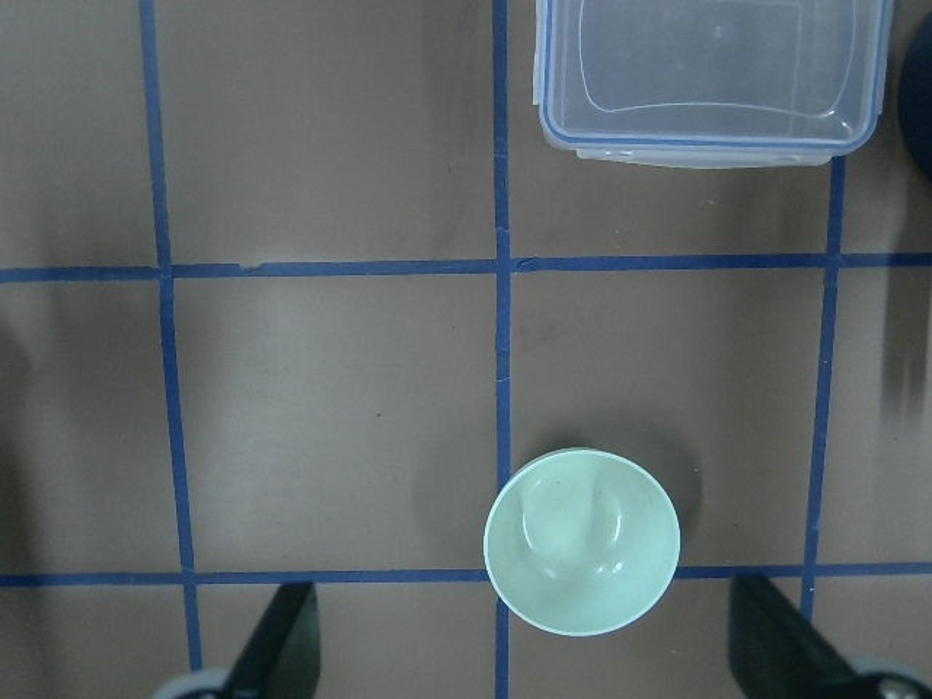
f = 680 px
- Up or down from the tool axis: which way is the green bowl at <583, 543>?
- Down
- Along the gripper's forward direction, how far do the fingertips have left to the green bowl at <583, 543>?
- 0.345 m
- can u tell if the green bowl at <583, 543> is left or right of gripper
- Right
